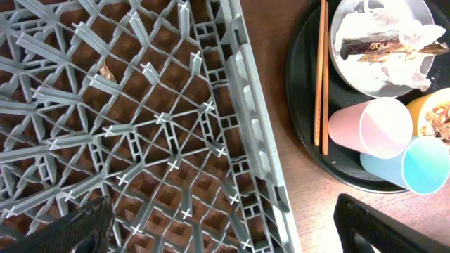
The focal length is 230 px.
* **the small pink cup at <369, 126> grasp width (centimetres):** 7
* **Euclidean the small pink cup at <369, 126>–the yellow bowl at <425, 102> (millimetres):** 115
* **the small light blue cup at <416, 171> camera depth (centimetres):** 32
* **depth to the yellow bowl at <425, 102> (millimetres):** 340
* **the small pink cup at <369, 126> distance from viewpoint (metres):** 0.31
